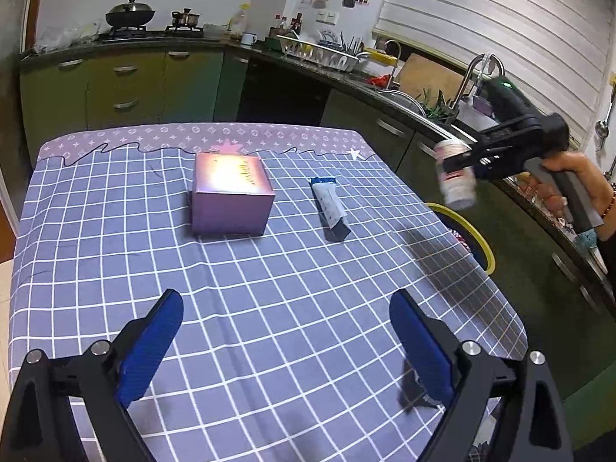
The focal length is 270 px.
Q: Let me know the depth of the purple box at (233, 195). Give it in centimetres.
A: 24.5
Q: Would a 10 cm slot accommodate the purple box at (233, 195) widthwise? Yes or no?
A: yes
